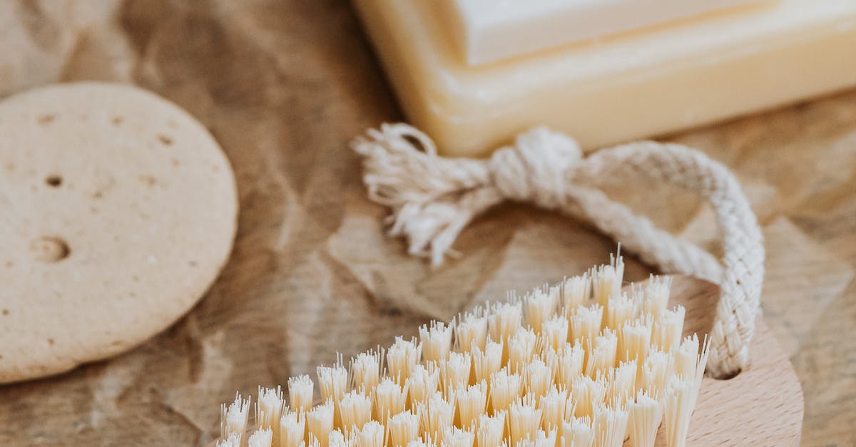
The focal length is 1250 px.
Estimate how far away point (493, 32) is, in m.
0.20
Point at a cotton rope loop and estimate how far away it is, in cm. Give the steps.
Location: (573, 192)
Edge pixels: (351, 144), (762, 260)
Size in pixels = sqrt((762 - 351)^2 + (260 - 144)^2) = 427 px
True size: about 7.3 cm
Distance from the camera = focal length * true size / size in pixels = 1250 * 7.3 / 427 = 21.4 cm
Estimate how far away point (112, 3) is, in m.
0.25
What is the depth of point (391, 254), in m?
0.22
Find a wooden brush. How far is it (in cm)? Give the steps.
Location: (536, 381)
Edge pixels: (224, 407), (785, 360)
Size in pixels = sqrt((785 - 224)^2 + (407 - 360)^2) = 563 px
True size: about 7.8 cm
Distance from the camera = focal length * true size / size in pixels = 1250 * 7.8 / 563 = 17.3 cm
